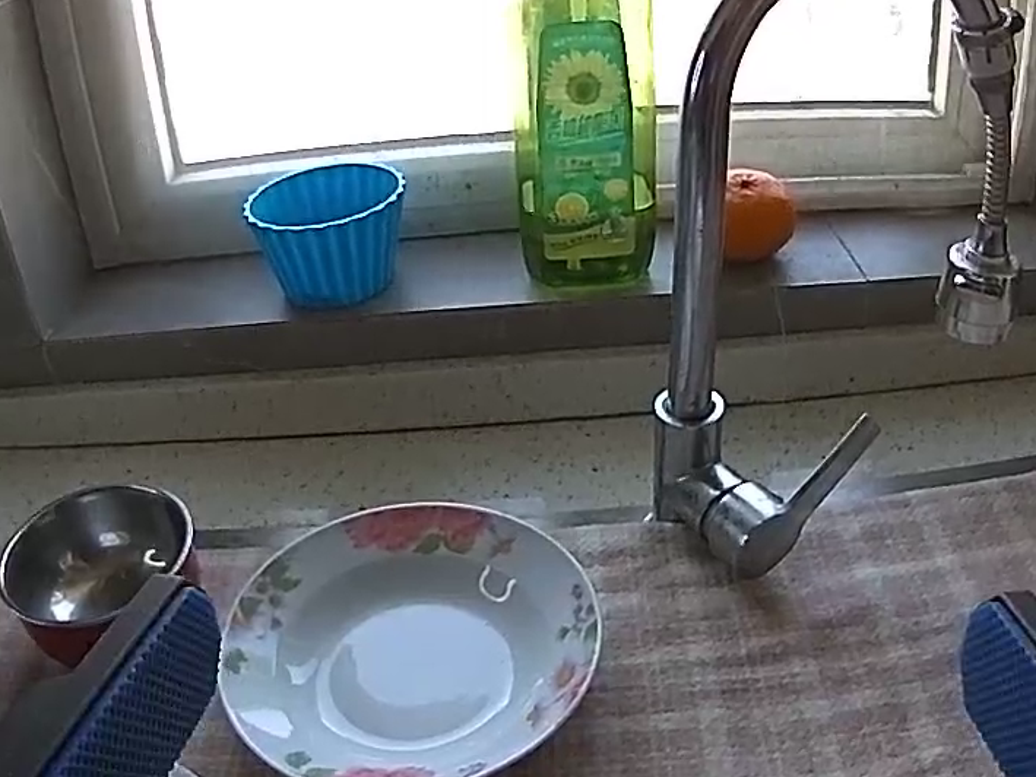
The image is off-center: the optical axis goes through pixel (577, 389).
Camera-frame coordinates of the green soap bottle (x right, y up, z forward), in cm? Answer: -0.4, 18.6, 51.2
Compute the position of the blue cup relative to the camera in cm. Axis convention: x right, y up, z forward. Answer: -17.6, 4.2, 57.6
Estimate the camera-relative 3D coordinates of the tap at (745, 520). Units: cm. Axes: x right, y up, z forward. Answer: 8.0, -9.1, 43.2
